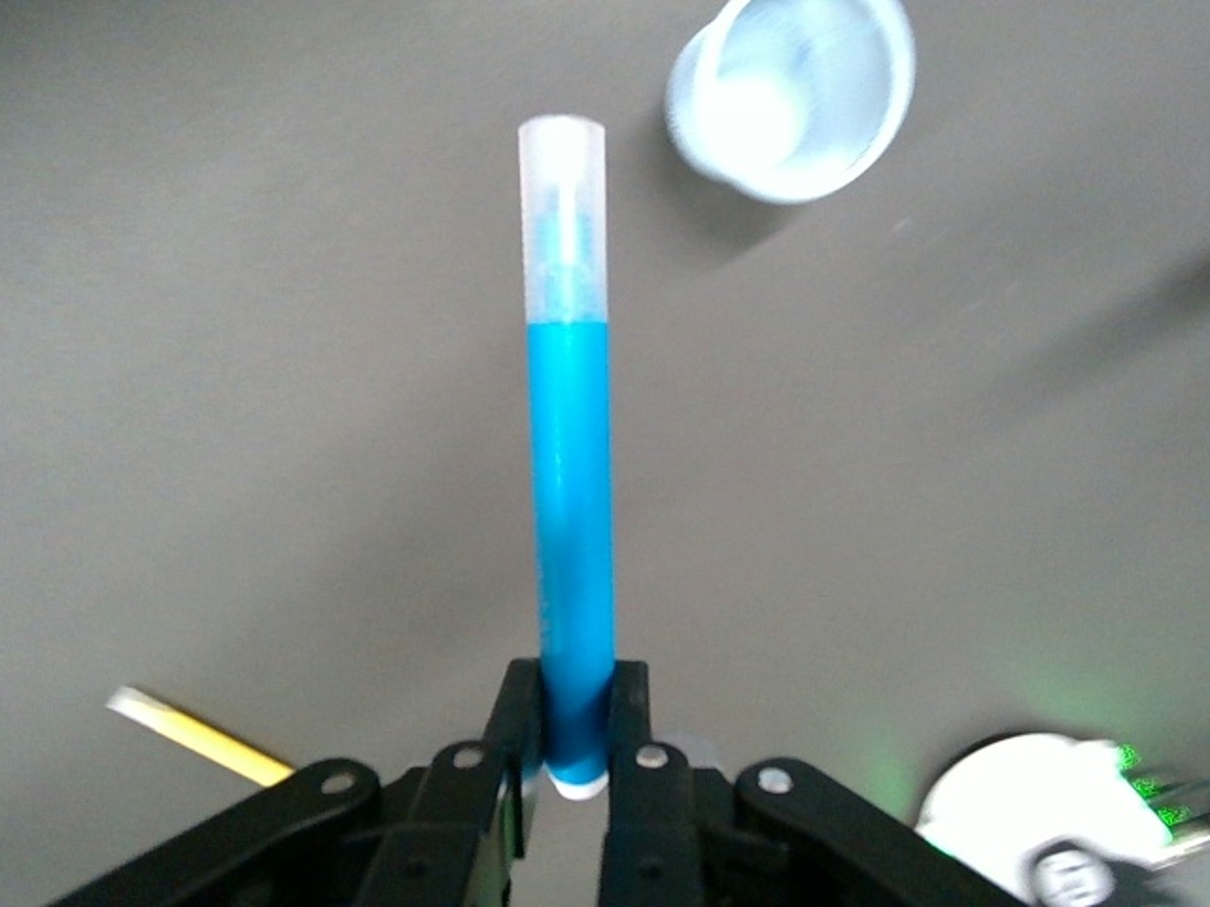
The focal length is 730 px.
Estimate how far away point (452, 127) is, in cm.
38.1
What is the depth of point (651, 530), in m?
0.488
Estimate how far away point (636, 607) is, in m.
0.511
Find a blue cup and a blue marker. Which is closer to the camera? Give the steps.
Blue cup: pixel (796, 99), depth: about 38.7 cm
Blue marker: pixel (570, 511), depth: about 13.6 cm
Depths: 13.6 < 38.7
Answer: blue marker
